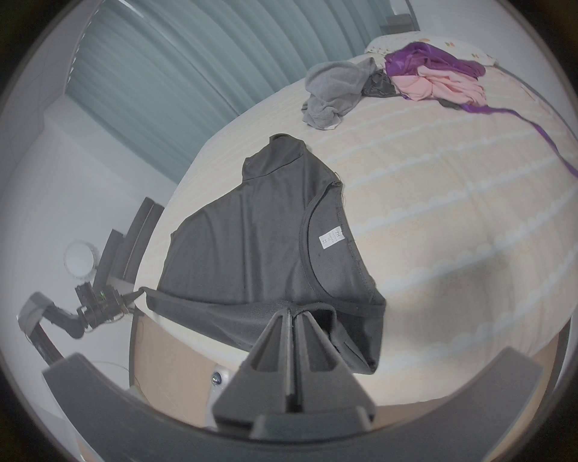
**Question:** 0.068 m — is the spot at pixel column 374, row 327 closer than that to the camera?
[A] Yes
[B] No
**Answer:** [B]

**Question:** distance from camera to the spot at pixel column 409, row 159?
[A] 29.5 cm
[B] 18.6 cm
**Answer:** [B]

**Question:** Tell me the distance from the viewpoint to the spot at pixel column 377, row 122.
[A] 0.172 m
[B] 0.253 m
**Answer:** [B]

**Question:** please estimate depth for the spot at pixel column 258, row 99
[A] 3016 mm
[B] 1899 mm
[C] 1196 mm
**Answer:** [C]

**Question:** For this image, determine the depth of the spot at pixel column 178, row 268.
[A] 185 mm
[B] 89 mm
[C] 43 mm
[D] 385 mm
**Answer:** [D]

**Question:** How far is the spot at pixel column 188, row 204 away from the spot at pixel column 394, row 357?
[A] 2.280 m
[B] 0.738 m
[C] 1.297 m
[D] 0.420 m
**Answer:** [B]

